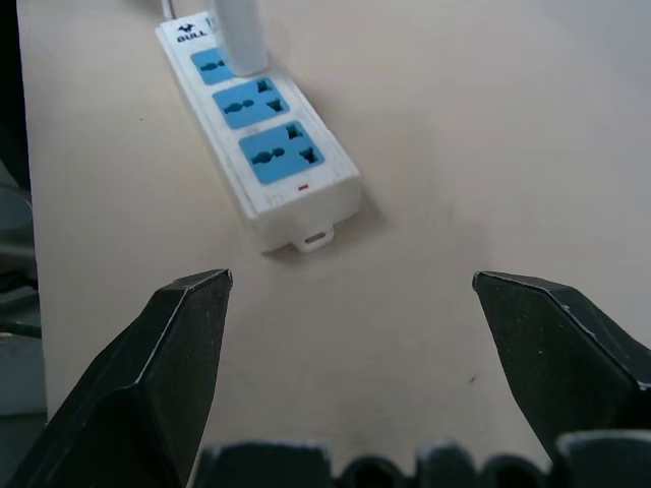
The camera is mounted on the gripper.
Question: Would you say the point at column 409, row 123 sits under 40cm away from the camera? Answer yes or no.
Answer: yes

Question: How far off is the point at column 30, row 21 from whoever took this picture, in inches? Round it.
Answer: It's roughly 12in from the lens.

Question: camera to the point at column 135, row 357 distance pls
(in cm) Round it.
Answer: The camera is 6cm from the point at column 135, row 357.

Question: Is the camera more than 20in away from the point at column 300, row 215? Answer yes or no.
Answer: no

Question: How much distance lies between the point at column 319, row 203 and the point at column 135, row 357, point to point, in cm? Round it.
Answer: About 14cm.

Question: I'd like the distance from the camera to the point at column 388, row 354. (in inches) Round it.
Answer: Around 6in.

